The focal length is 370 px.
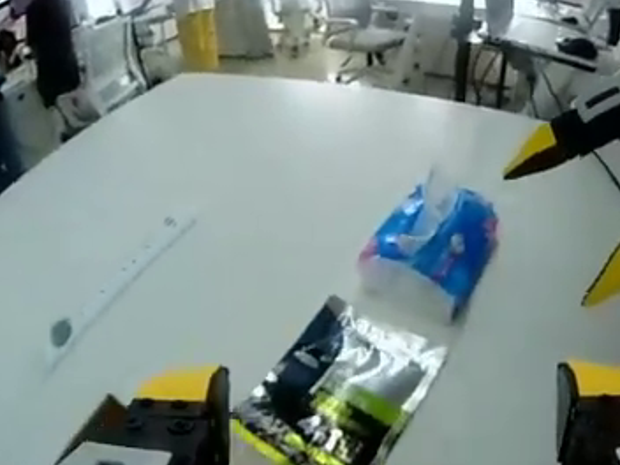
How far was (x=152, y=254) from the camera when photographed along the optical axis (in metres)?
0.442

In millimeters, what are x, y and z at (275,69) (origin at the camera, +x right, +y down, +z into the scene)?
(-389, -1562, 3384)

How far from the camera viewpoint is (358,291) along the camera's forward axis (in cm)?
35.6

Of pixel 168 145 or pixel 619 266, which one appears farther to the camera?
pixel 168 145

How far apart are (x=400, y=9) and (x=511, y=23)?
1445 mm

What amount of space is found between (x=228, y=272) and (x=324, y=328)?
0.438 ft

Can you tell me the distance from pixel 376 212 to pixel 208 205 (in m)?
0.227

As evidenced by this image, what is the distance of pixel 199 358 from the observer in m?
0.327

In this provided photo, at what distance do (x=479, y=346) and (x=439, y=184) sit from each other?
0.159 metres

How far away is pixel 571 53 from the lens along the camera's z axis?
558mm

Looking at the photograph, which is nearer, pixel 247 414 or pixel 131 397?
pixel 247 414

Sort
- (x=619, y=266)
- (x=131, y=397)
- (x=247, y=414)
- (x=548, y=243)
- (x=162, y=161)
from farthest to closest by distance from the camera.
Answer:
1. (x=162, y=161)
2. (x=548, y=243)
3. (x=131, y=397)
4. (x=247, y=414)
5. (x=619, y=266)

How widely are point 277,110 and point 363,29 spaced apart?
7.451ft

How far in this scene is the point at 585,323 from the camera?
0.270m

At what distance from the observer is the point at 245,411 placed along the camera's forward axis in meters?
0.280

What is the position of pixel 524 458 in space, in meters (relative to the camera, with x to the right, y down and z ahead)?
(0.146, 0.175, 0.206)

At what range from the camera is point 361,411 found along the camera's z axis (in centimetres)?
26.6

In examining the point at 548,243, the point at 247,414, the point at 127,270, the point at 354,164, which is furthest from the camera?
the point at 354,164

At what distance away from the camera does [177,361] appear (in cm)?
32.6

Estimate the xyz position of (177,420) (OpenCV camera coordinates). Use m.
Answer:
(-0.037, 0.048, 0.084)

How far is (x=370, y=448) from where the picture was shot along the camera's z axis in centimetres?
24.2

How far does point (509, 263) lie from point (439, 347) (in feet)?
0.420
